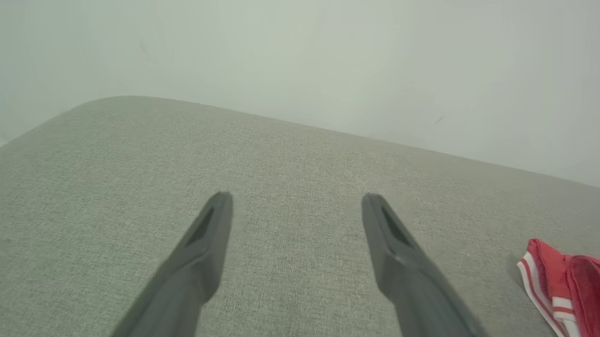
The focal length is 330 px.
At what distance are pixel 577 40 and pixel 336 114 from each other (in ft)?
1.408

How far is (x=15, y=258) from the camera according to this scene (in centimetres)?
19.8

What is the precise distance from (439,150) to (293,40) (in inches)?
14.32

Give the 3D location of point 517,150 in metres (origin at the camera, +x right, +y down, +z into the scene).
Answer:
(0.443, -0.037, 0.673)

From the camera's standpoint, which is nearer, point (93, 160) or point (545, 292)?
point (545, 292)

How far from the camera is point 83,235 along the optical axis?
22.3 cm

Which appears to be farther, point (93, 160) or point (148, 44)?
point (148, 44)

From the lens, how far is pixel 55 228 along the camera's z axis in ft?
0.735

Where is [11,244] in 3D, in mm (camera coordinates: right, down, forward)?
(-201, 53, 207)

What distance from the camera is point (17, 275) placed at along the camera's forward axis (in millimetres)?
189

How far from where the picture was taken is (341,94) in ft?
2.076

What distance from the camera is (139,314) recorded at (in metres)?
0.063

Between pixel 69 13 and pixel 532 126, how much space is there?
2.955 ft

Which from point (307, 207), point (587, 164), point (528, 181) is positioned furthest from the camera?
point (587, 164)

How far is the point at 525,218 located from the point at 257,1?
507 mm

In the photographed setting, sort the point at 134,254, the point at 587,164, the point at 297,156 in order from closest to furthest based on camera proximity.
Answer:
1. the point at 134,254
2. the point at 297,156
3. the point at 587,164

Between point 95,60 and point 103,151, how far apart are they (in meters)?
0.405

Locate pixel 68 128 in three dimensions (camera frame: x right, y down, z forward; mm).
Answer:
(-266, -46, 359)

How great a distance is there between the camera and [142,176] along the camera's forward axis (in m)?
0.289

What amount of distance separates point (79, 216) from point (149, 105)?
0.254 metres

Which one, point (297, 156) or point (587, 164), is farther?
point (587, 164)

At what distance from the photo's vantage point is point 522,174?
460 millimetres

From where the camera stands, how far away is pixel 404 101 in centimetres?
63.7
